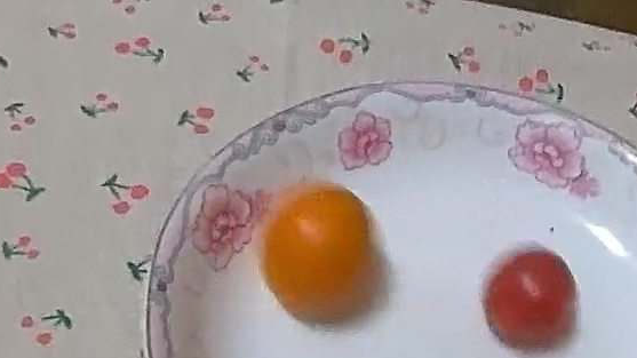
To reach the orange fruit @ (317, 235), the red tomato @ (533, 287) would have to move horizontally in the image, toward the left.
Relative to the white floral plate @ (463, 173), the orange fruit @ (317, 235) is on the left in the image.
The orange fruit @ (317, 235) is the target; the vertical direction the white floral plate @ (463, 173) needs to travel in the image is down.
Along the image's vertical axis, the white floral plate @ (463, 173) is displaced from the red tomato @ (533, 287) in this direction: up.
